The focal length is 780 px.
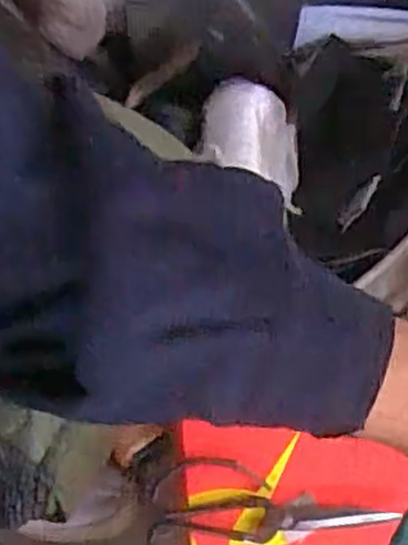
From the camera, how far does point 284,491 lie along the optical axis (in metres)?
0.611

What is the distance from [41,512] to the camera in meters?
0.398

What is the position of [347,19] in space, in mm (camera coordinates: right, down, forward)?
(134, -229, 767)

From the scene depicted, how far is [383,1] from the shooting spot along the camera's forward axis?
0.764m

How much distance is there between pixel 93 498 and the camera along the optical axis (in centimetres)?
69.1

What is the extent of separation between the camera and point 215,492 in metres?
0.615

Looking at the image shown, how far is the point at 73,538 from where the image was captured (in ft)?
2.304

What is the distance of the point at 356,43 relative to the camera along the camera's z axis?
0.774m

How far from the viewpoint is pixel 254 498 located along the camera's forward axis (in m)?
0.612

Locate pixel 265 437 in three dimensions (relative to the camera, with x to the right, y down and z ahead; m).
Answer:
(0.050, 0.135, 0.618)

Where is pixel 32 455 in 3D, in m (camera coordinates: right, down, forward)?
(-0.087, 0.093, 0.386)

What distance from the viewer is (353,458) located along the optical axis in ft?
1.992
